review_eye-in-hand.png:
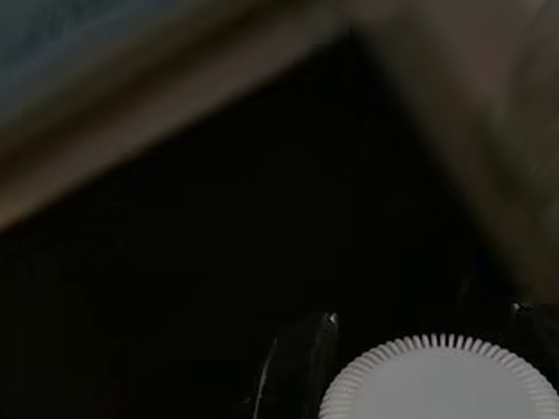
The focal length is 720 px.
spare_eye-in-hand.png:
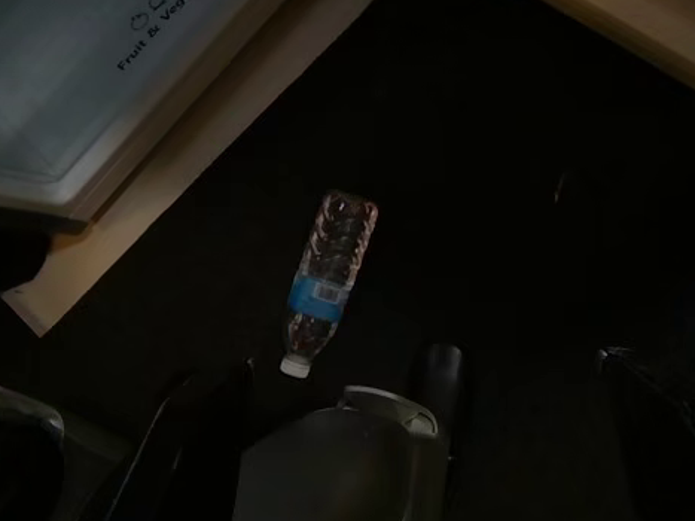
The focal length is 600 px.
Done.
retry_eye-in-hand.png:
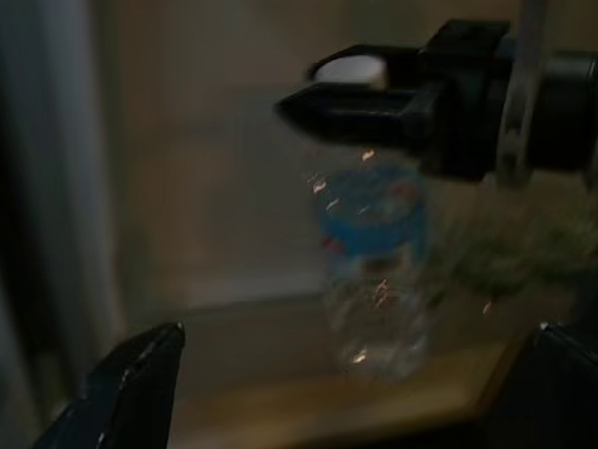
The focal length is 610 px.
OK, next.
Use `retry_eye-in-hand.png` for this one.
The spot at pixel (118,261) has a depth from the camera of 462 mm.
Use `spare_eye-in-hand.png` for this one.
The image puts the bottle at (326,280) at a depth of 621 mm.
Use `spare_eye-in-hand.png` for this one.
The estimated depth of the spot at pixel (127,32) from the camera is 555 mm.
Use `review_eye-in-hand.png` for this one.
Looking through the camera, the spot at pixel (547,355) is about 86 mm away.
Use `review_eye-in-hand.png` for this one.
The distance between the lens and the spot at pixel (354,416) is 74 mm.
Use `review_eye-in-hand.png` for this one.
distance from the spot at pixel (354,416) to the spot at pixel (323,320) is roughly 24 mm
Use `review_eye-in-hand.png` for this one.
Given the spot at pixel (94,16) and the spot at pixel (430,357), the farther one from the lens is the spot at pixel (94,16).
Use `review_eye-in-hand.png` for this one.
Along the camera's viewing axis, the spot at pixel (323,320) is 98 mm out.
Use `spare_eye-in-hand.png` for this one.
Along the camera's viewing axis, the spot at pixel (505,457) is 618 mm out.
